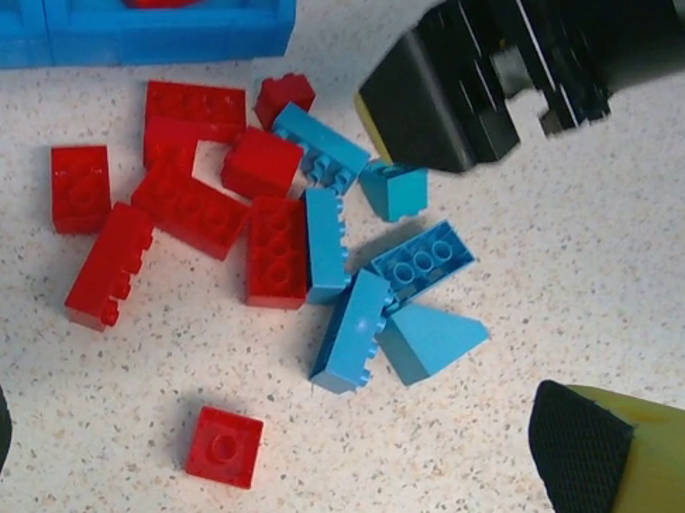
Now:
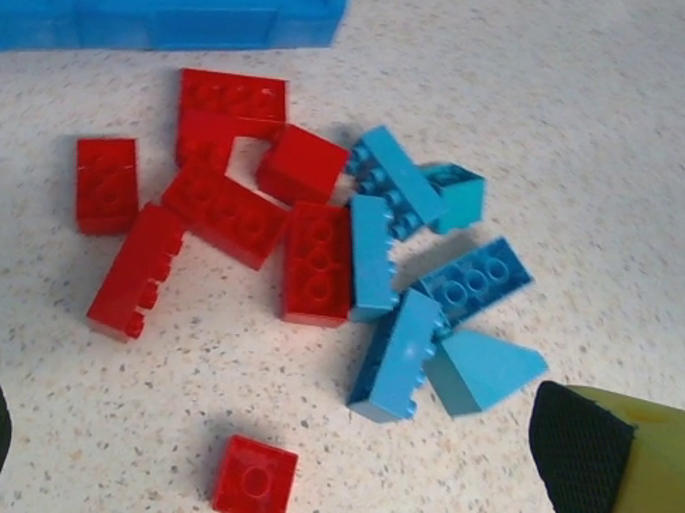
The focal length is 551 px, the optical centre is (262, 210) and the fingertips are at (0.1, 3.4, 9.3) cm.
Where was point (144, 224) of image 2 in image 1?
[116, 222]
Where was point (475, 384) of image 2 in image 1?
[424, 353]
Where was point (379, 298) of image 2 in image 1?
[334, 279]
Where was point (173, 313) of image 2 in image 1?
[146, 303]
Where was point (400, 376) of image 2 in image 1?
[355, 348]
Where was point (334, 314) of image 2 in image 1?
[293, 296]
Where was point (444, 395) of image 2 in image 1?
[398, 366]
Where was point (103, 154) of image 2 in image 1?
[76, 160]
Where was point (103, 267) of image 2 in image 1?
[79, 262]
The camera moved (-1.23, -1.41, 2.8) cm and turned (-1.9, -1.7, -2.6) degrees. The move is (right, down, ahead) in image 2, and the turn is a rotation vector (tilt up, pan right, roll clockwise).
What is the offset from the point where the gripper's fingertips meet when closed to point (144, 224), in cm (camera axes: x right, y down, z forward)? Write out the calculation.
Match in image 1: (116, 222)
Lens distortion: small
Corrected for the turn = (116, 222) rotated by (1.9, 1.7, 2.6) degrees = (133, 197)
Shift in y = 197 − 224 = -27 px
Pixels from centre = 197 − 210 = -13 px
Depth = (focal length × move down − pixels from centre × move ahead) / shift = (551 × (-1.41) − (-13) × 2.8) / (-27) = (-776.91 − (-36.4)) / (-27) = -740.51 / (-27) = 27.4 cm
Right of the camera = (x − centre x) × depth / focal length = (144 − 262) × 27.4 / 551 = -5.9 cm
Down from the camera = (y − centre y) × depth / focal length = (224 − 210) × 27.4 / 551 = 0.7 cm
Offset = (right, down, depth) − fingertips = (-5.9, 0.7, 27.4) − (0.1, 3.4, 9.3) = (-6.0, -2.7, 18.1) cm
Between the fingers? no
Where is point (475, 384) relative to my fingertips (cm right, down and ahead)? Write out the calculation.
Match in image 1: (424, 353)
Lens distortion: small
Corrected for the turn = (424, 353) rotated by (1.9, 1.7, 2.6) degrees = (434, 342)
Shift in y = 342 − 384 = -42 px
Pixels from centre = 342 − 210 = 132 px
Depth = (focal length × move down − pixels from centre × move ahead) / shift = (551 × (-1.41) − 132 × 2.8) / (-42) = (-776.91 − 369.6) / (-42) = -1146.51 / (-42) = 27.3 cm
Right of the camera = (x − centre x) × depth / focal length = (475 − 262) × 27.3 / 551 = 10.6 cm
Down from the camera = (y − centre y) × depth / focal length = (384 − 210) × 27.3 / 551 = 8.6 cm
Offset = (right, down, depth) − fingertips = (10.6, 8.6, 27.3) − (0.1, 3.4, 9.3) = (10.5, 5.2, 18.0) cm
Between the fingers? no
